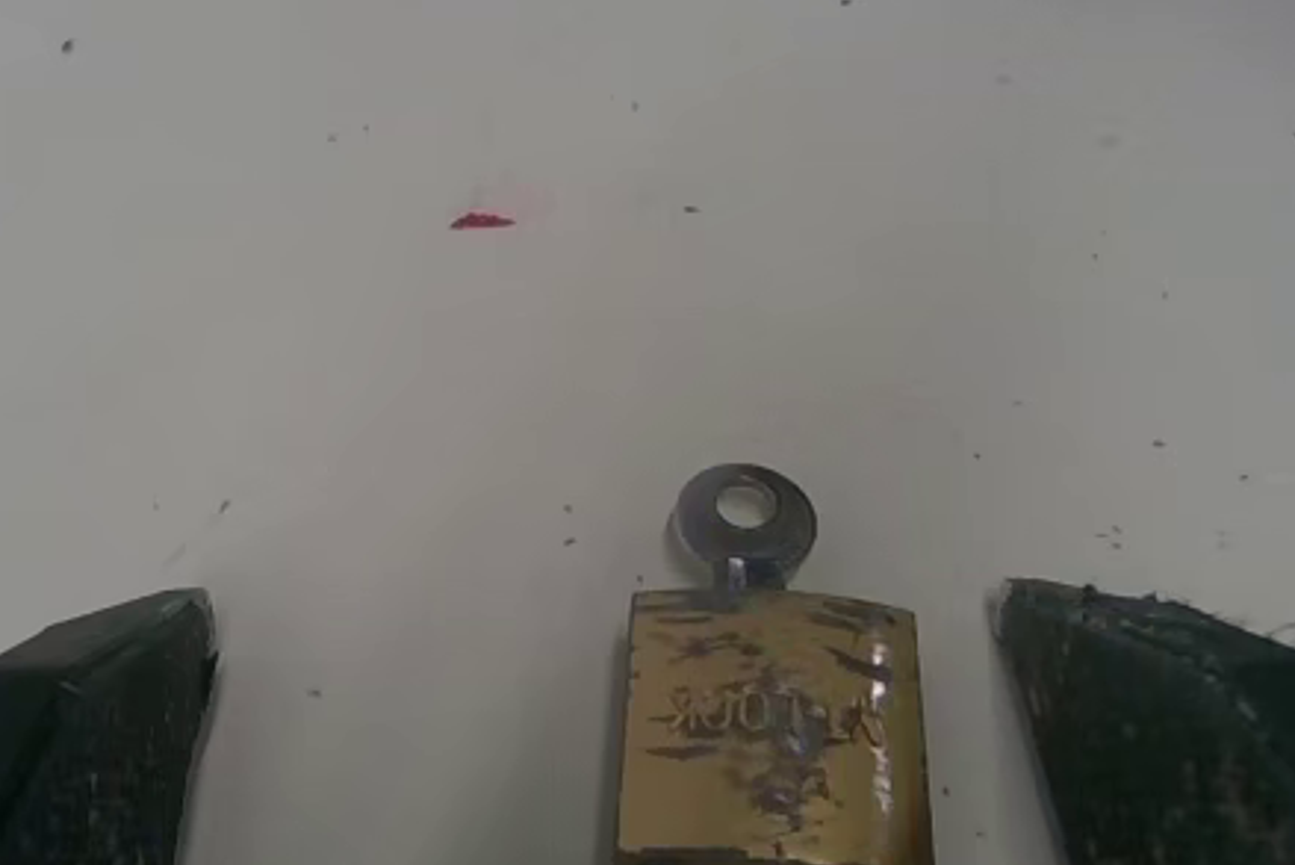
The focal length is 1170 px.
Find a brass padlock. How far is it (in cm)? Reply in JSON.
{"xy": [774, 780], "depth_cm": 8.7}
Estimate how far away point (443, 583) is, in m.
0.109
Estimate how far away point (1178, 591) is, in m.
0.105
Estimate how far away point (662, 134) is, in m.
0.139
